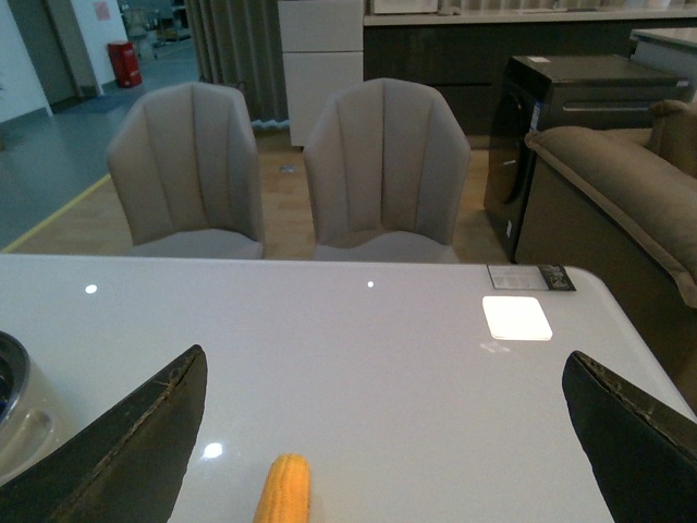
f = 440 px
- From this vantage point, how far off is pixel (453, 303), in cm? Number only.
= 68.9
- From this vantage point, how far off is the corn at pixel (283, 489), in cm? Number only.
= 36.9
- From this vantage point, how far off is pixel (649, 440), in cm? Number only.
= 7.5
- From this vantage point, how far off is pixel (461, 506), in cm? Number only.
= 41.4
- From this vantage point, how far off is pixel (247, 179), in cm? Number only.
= 115.1
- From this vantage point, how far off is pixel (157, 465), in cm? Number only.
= 7.8
